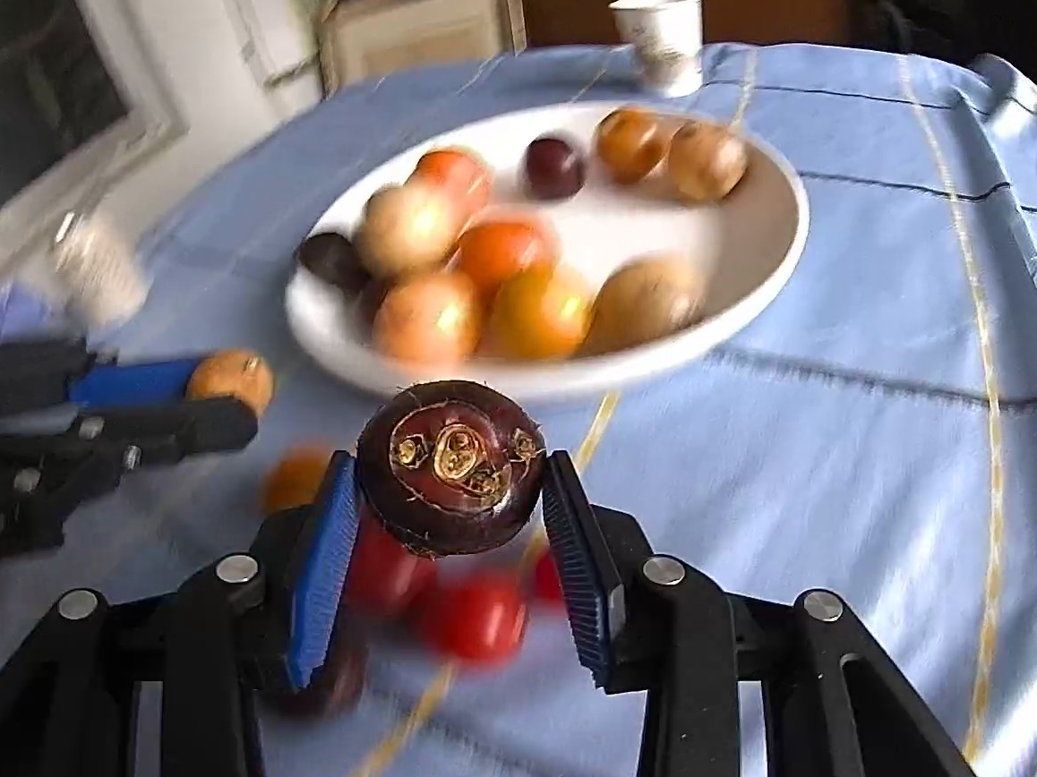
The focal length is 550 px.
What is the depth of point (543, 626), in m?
0.14
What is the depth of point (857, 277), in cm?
20.6
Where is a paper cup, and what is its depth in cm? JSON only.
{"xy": [661, 25], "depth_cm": 37.4}
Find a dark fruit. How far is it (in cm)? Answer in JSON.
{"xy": [451, 457], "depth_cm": 11.0}
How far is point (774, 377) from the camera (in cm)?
18.4
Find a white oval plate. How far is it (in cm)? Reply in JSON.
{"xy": [745, 239], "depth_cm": 22.9}
